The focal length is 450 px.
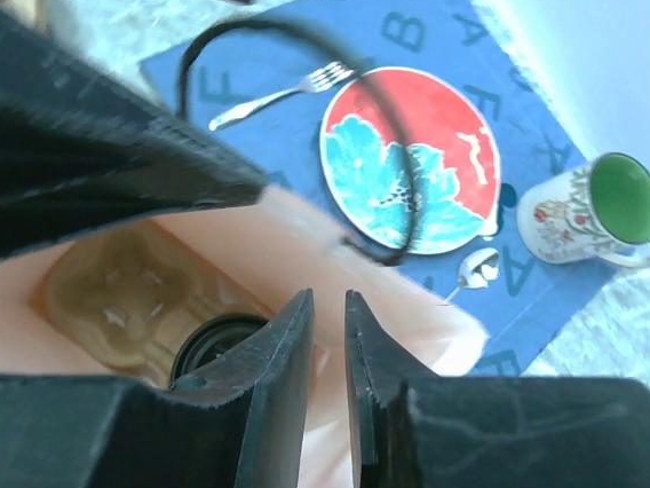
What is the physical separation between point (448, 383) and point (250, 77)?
19.34 inches

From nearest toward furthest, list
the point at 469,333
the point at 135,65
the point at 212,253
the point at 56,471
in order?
the point at 56,471, the point at 469,333, the point at 212,253, the point at 135,65

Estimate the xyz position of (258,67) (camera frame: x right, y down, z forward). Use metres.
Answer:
(-0.071, -0.189, 0.484)

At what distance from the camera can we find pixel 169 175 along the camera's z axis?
0.350 feet

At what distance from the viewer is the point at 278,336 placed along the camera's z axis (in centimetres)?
10.2

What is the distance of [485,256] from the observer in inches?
19.57

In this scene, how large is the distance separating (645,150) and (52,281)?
0.652 meters

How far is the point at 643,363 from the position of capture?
0.550 metres

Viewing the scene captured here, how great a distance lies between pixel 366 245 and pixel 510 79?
0.320 meters

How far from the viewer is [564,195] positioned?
0.469 m

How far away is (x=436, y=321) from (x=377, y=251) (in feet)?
0.878

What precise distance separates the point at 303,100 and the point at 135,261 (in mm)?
244

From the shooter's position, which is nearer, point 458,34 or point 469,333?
point 469,333

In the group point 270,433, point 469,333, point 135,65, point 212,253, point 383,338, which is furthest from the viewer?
point 135,65

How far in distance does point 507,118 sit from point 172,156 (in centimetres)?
55.7

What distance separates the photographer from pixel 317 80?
0.501m

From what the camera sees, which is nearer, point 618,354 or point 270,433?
point 270,433

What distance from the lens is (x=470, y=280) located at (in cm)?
49.5

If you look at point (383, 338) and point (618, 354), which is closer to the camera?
point (383, 338)

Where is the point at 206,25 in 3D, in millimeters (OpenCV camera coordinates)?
(-126, -233, 484)

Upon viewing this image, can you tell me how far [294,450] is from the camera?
10.3cm

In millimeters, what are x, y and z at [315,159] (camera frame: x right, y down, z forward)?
(-10, -89, 480)

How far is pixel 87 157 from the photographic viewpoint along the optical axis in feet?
0.310
